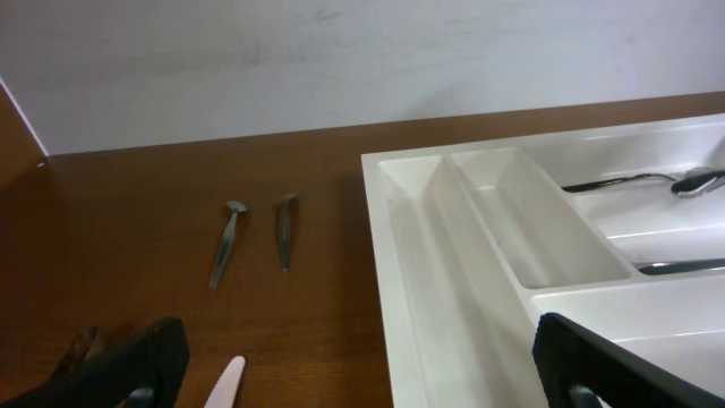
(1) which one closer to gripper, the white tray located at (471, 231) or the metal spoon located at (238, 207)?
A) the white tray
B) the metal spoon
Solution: A
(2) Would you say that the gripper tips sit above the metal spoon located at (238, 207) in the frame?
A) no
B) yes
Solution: A
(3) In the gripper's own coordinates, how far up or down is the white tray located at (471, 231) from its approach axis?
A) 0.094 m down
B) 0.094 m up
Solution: A
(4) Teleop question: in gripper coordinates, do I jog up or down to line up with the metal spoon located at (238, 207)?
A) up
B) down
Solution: B
